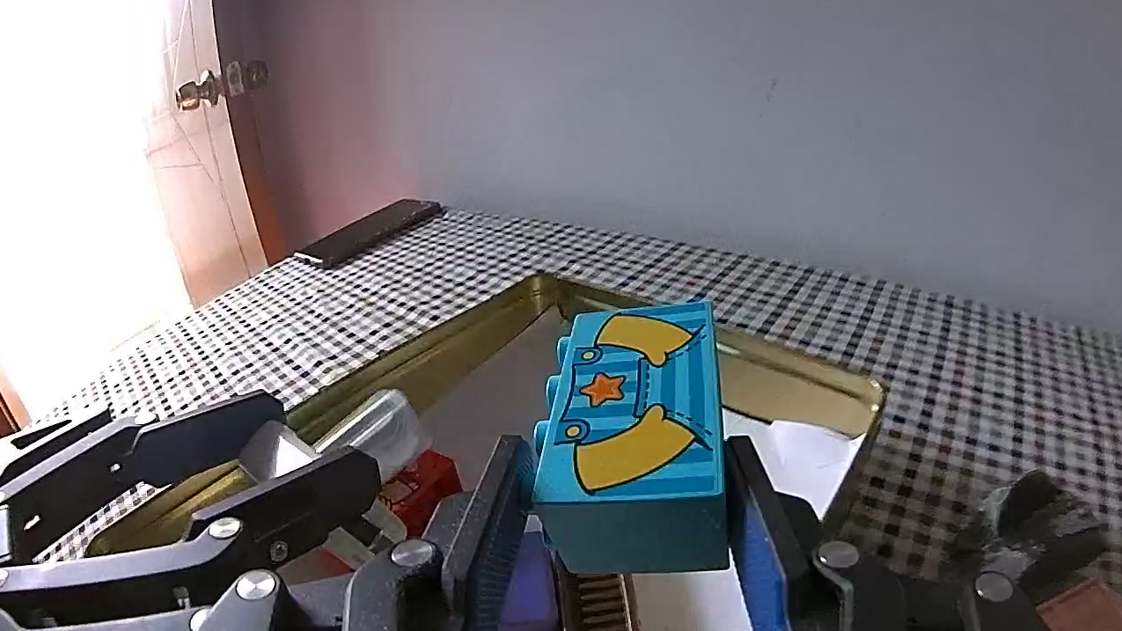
(1) If the teal toy brick at (635, 443) were put where the purple block at (525, 594) is and the purple block at (525, 594) where the teal toy brick at (635, 443) is, would the purple block at (525, 594) be moving toward the camera?
Solution: yes
(2) A list sorted from nearest to farthest from the camera puts the teal toy brick at (635, 443) before the purple block at (525, 594). Is that order wrong or correct?
Solution: correct
(3) Which half of a mirrored copy of this photo contains the part of the tray at (800, 361), left or right?
Solution: left
(4) Would a small pan to the right move the tray at (800, 361) closer to the edge of the picture?
Solution: no
